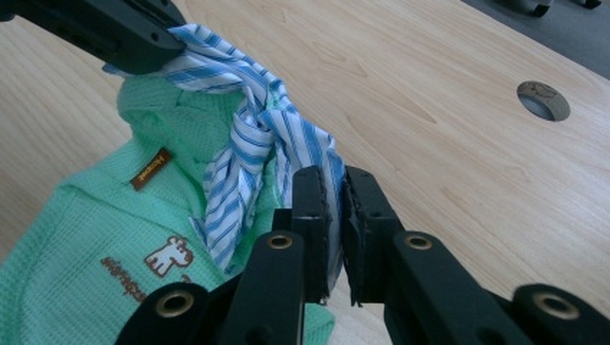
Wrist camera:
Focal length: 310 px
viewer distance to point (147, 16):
10.9 cm
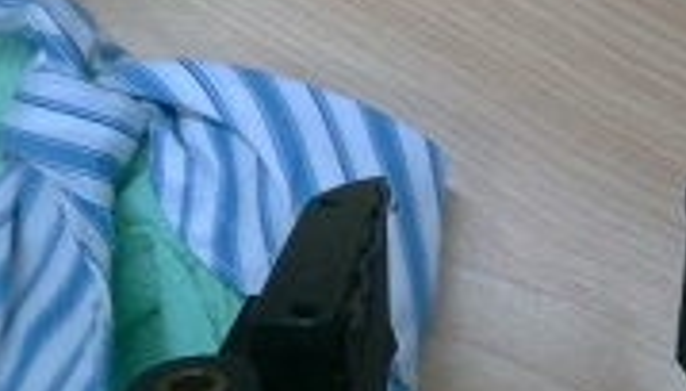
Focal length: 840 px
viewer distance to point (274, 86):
14.8 cm
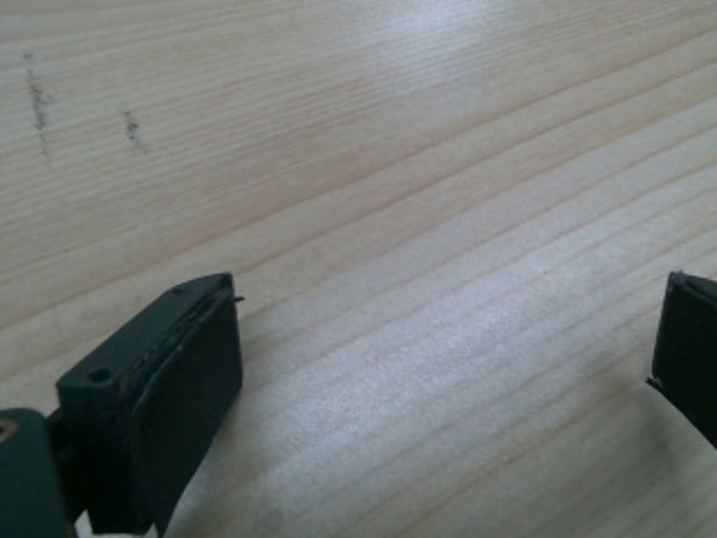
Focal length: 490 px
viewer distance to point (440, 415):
9.8 cm
